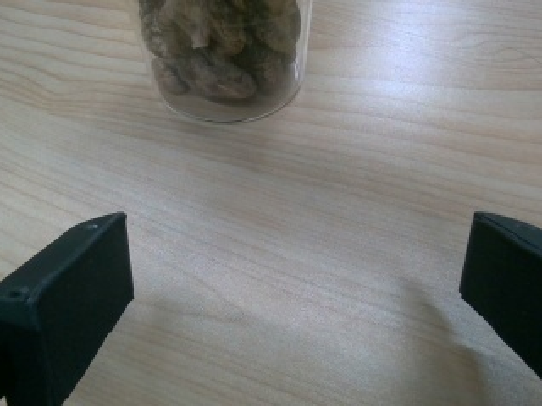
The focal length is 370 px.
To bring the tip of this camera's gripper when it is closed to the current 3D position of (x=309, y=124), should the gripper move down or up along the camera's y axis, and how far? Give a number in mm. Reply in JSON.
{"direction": "up", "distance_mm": 37}

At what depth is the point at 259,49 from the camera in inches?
4.75

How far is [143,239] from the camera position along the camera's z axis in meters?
0.117

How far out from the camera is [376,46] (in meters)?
0.168

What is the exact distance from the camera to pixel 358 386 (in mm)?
96

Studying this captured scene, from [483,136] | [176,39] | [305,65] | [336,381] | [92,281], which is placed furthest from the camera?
[305,65]

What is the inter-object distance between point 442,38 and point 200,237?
146 millimetres

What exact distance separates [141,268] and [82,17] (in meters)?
0.140

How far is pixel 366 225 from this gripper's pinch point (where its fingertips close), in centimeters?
2.5

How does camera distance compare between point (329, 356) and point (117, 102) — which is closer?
point (329, 356)

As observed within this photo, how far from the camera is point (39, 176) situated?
0.423ft

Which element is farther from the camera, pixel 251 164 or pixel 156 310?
pixel 251 164

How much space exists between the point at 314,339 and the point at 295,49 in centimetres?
9.8

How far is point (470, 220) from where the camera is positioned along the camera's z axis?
122 millimetres

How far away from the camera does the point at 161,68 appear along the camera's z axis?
130mm

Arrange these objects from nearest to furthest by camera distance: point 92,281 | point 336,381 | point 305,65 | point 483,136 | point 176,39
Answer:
point 92,281
point 336,381
point 176,39
point 483,136
point 305,65

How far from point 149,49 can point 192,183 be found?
0.048 meters

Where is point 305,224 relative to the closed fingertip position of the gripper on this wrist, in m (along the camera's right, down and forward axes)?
(0.004, 0.000, 0.008)

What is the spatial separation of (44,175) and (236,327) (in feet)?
0.288

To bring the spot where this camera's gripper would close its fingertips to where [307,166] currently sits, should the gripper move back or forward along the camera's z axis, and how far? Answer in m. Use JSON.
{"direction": "forward", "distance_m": 0.020}

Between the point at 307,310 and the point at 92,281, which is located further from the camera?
the point at 307,310

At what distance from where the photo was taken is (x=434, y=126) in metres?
0.143

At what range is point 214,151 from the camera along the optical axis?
0.445 ft

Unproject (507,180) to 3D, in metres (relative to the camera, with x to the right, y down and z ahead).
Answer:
(0.083, -0.008, 0.131)

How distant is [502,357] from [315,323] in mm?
51

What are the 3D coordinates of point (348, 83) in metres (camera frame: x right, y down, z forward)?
(0.032, -0.050, 0.155)

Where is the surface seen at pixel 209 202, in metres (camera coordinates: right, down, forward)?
(-0.021, 0.000, 0.124)
